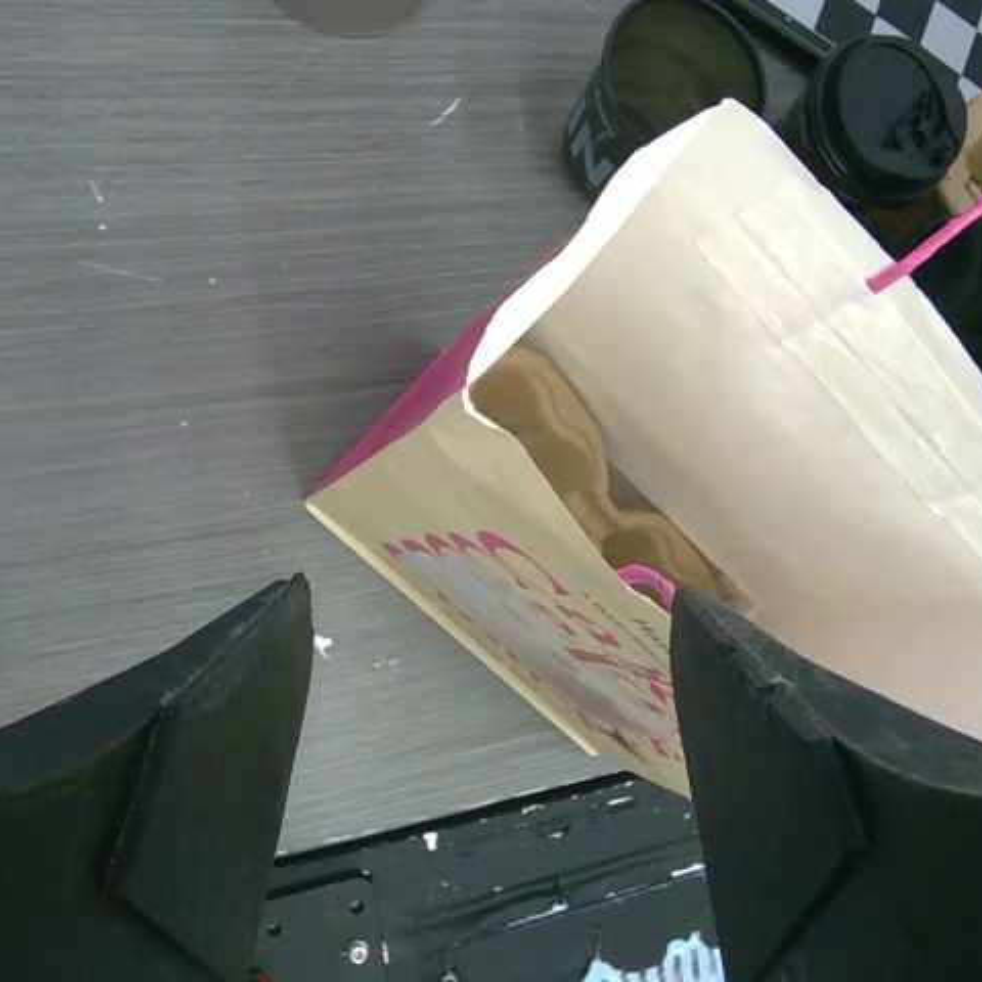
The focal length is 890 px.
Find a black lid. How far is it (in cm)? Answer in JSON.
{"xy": [884, 97], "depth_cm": 44.9}
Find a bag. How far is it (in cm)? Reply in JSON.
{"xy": [813, 434], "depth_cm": 30.5}
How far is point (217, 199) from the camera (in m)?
0.444
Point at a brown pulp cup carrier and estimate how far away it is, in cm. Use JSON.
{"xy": [524, 397], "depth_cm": 39.7}
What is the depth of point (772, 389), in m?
0.302
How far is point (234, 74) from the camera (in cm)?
44.9
